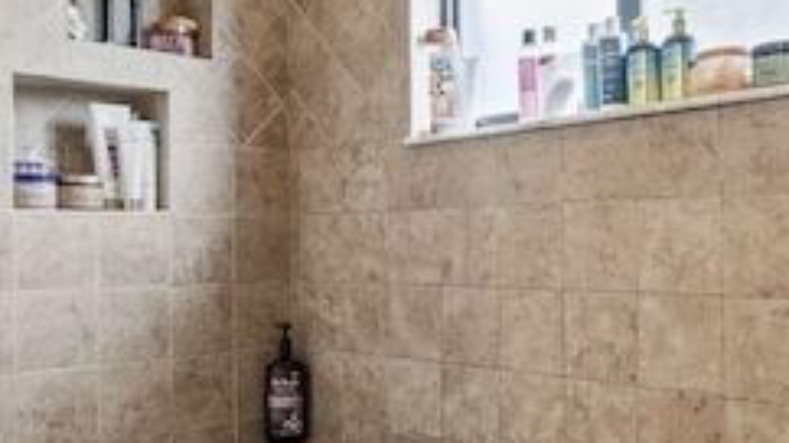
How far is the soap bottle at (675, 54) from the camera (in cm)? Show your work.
Edges: (676, 7), (676, 100)
True size ≈ 17.1 cm
Size in the image = 100 − 7 = 93 px
Focal length ≈ 890 px
Distance from the camera = focal length × true size / size in the image = 890 × 17.1 / 93 = 163.6 cm
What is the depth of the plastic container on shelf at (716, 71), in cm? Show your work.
Edges: (689, 76), (752, 76)
True size ≈ 10.9 cm
Size in the image = 752 − 689 = 63 px
Distance from the camera = focal length × true size / size in the image = 890 × 10.9 / 63 = 154.0 cm
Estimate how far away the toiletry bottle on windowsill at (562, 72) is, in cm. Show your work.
Edges: (550, 24), (550, 120)
True size ≈ 19.7 cm
Size in the image = 120 − 24 = 96 px
Distance from the camera = focal length × true size / size in the image = 890 × 19.7 / 96 = 182.6 cm
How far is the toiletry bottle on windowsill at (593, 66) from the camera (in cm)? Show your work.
Edges: (591, 22), (592, 111)
True size ≈ 17.7 cm
Size in the image = √((592 − 591)² + (111 − 22)²) = 89 px
Distance from the camera = focal length × true size / size in the image = 890 × 17.7 / 89 = 177.0 cm
